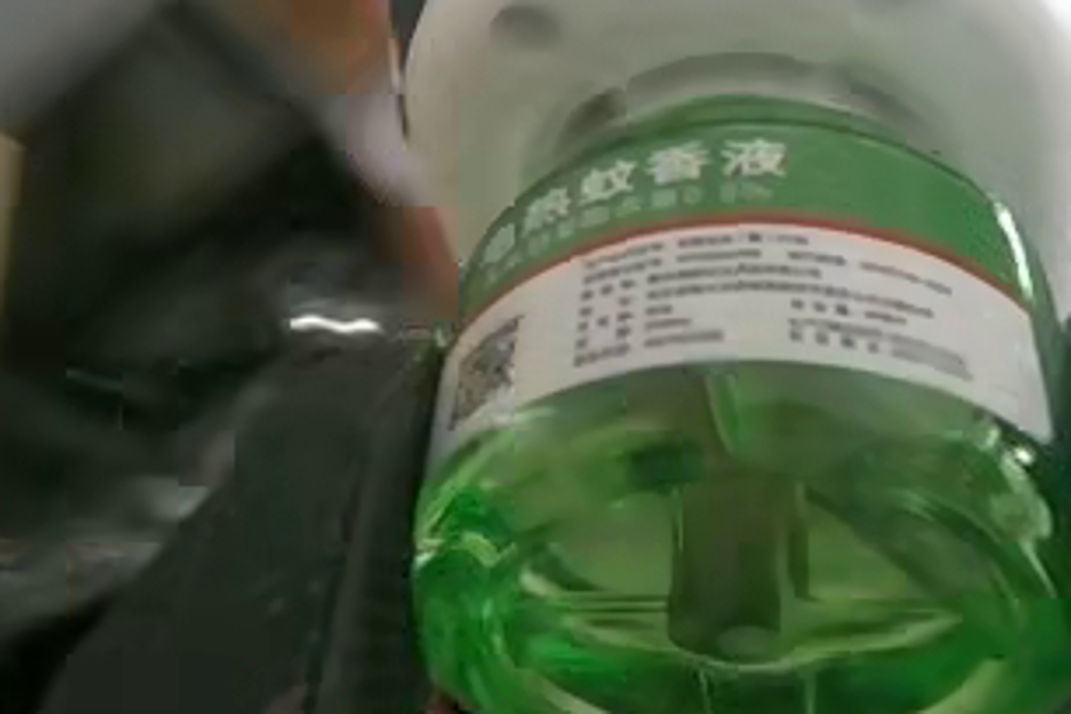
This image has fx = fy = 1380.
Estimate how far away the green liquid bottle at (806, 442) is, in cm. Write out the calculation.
True size ≈ 3.5 cm
Opposite edges: (435, 442), (1051, 442)
Size in the image = 1051 - 435 = 616 px
Depth = focal length × true size / size in the image = 1380 × 3.5 / 616 = 7.8 cm
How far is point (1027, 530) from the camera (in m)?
0.08
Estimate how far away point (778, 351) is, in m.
0.07
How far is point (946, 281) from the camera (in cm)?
7.8
